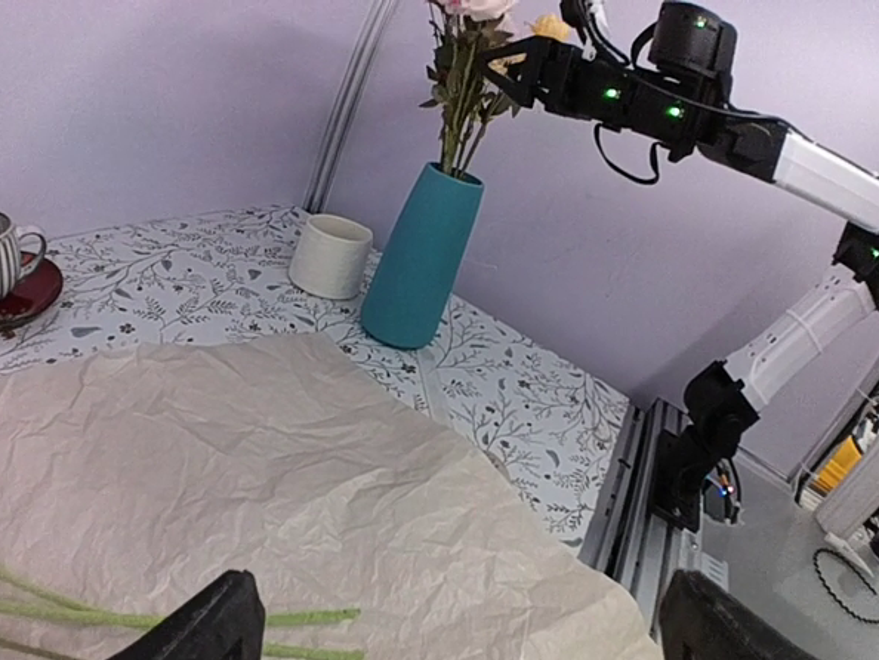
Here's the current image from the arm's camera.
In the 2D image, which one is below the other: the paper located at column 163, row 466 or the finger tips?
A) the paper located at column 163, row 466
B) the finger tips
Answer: B) the finger tips
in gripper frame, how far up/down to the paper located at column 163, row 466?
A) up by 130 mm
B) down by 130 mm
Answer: B) down by 130 mm
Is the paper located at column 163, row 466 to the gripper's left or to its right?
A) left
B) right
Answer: A) left
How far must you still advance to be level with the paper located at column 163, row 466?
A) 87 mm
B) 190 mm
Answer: B) 190 mm
